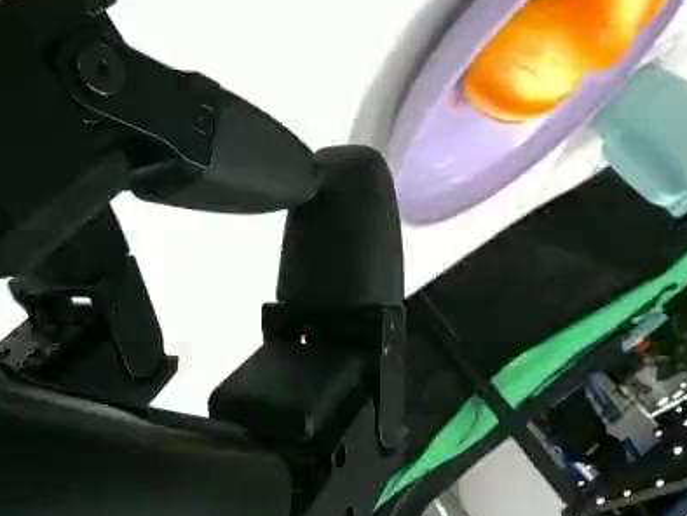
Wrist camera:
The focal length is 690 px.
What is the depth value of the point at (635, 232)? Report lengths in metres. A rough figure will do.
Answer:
1.00 m
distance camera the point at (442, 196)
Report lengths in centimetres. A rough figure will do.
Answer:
41 cm
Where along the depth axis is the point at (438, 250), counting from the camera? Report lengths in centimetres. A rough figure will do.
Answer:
56 cm
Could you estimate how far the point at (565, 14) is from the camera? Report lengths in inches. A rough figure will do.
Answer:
11 in
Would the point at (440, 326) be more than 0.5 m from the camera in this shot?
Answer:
yes
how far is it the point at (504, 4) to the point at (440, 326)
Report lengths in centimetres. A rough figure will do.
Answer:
70 cm
